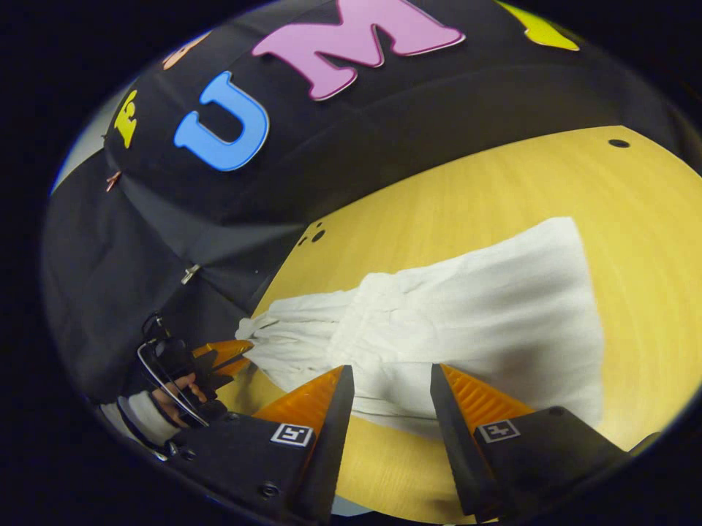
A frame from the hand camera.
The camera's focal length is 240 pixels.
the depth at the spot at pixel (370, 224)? 539 mm
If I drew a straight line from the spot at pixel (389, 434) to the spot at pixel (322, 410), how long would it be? 143 mm
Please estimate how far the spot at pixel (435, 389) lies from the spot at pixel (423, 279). 165 mm
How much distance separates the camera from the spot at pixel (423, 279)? 262 mm
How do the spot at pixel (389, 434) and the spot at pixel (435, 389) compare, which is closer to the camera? the spot at pixel (435, 389)
